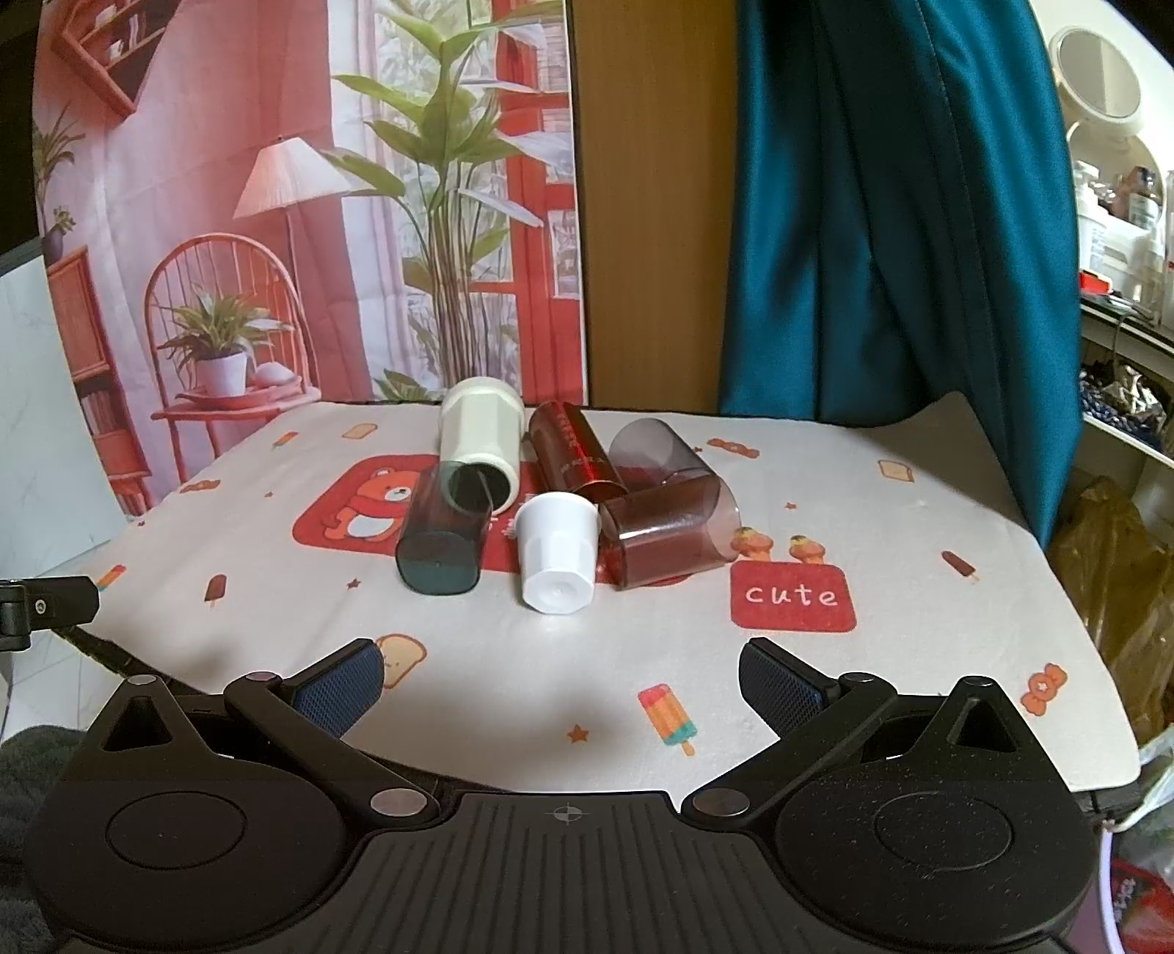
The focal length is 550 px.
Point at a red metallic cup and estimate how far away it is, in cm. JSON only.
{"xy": [573, 456], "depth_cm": 46.1}
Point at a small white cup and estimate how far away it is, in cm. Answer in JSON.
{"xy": [555, 551], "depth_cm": 35.8}
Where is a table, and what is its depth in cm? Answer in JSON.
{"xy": [918, 558], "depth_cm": 39.7}
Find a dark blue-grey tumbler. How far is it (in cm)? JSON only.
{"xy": [445, 540], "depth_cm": 37.4}
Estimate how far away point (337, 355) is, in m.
0.894
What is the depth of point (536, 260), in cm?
79.8
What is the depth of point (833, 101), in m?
0.380
